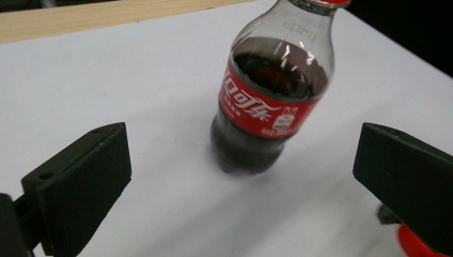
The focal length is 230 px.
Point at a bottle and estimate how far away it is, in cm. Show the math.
Pixel: (272, 101)
Edge pixels: (225, 67), (323, 93)
Size in the image = √((323 − 225)² + (93 − 67)²) = 101 px
True size ≈ 5.9 cm
Depth = focal length × true size ÷ size in the image = 230 × 5.9 ÷ 101 = 13.4 cm
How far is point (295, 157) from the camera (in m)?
0.22
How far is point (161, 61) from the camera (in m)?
0.27
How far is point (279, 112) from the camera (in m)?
0.13
